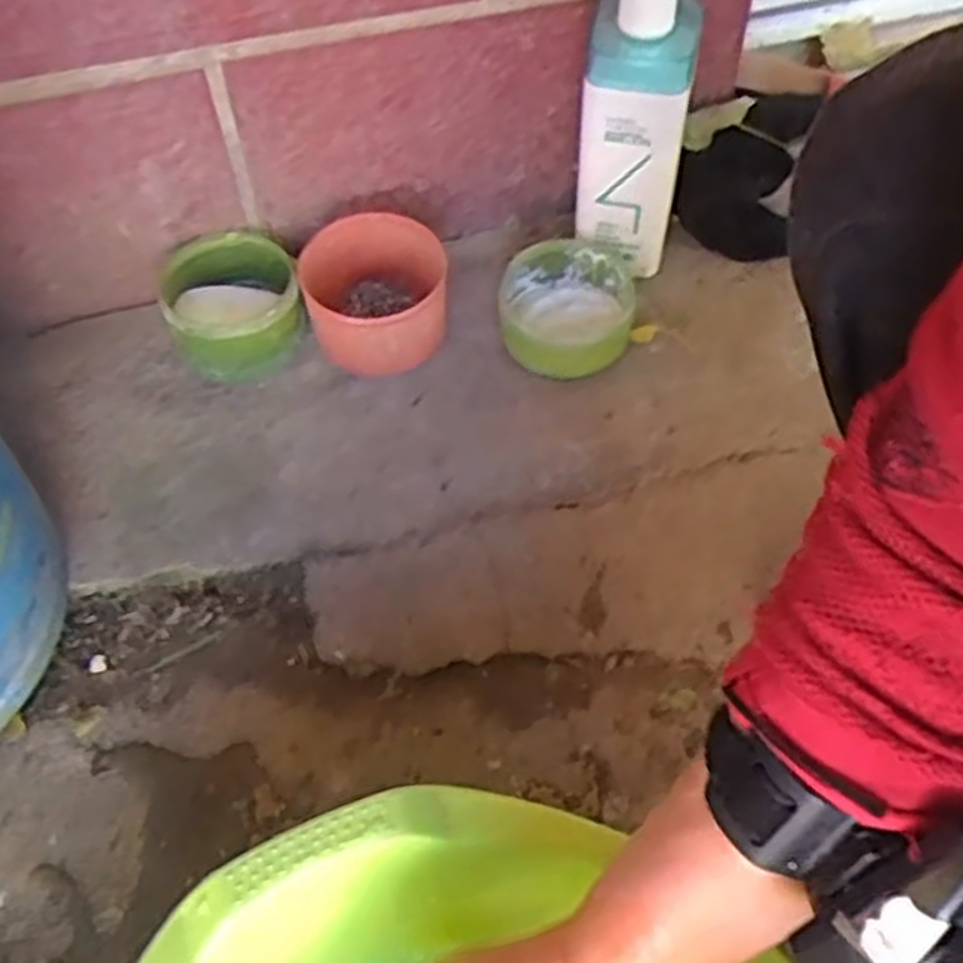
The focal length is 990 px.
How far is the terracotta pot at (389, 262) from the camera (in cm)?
73.7
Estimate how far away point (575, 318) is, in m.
0.731
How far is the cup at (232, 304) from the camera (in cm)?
75.1
